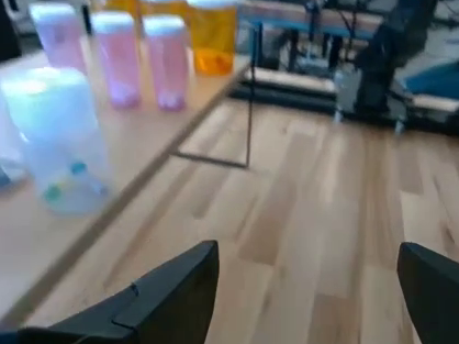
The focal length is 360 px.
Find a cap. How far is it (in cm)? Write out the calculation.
Position in the image: (160, 24)
Edges: (143, 26), (183, 23)
Size in pixels = √((183 − 143)² + (26 − 23)²) = 40 px
Actual size ≈ 2.6 cm
Distance from the camera = focal length × actual size / size in pixels = 360 × 2.6 / 40 = 23.4 cm
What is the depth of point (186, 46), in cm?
25.4
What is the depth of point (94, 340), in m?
0.045
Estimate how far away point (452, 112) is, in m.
0.630
